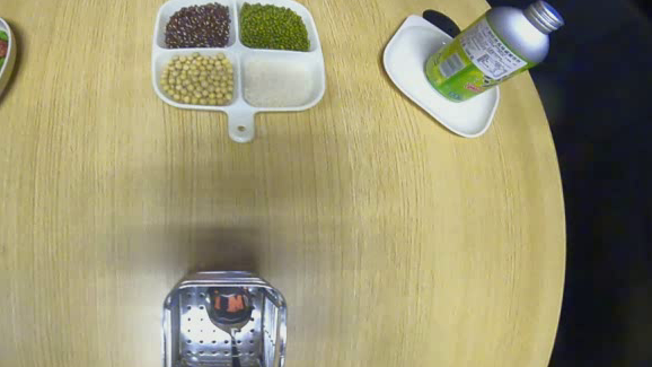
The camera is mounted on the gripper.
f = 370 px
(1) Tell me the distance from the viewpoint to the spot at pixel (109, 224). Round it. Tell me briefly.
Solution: The depth of the spot at pixel (109, 224) is 0.28 m.
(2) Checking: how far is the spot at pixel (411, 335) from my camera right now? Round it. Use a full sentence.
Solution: The camera sees the spot at pixel (411, 335) at a depth of 0.32 m.
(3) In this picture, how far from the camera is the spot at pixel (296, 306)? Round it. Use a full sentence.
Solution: The spot at pixel (296, 306) is at a depth of 0.30 m.
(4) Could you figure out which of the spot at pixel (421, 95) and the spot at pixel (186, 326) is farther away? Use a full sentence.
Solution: In terms of distance to the camera, between the spot at pixel (421, 95) and the spot at pixel (186, 326) the larger belongs to the spot at pixel (421, 95).
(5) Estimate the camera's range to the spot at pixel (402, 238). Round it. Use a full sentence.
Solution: The estimated depth of the spot at pixel (402, 238) from the camera is 0.34 m.
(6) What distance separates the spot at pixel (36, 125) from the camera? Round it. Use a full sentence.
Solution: From the viewpoint of this photo, the spot at pixel (36, 125) is 0.28 m away.
